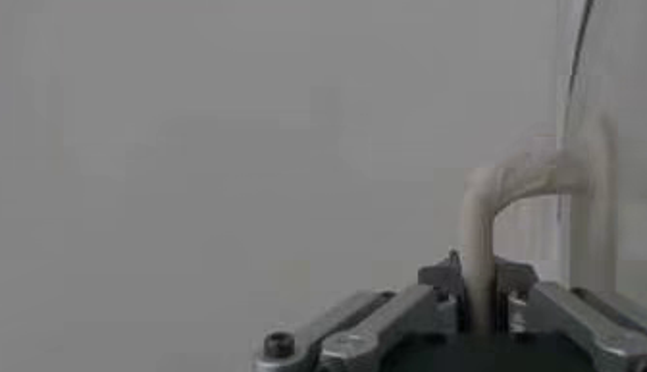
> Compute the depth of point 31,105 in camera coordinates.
Somewhere near 53 cm.
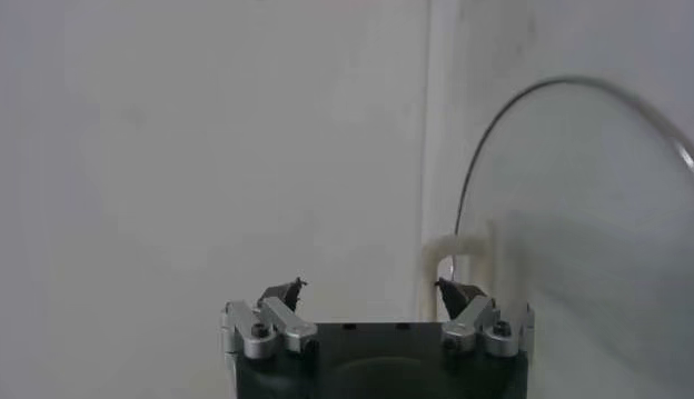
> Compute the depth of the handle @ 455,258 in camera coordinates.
Somewhere near 39 cm.
